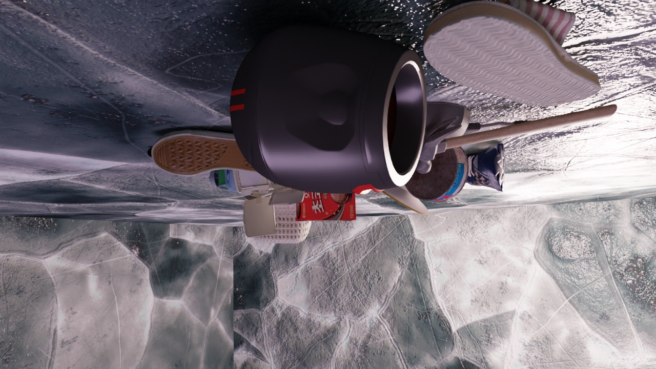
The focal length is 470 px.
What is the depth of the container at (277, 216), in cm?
126.4
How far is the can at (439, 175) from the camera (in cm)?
94.6
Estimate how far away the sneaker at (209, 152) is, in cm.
86.4
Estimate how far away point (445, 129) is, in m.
0.746
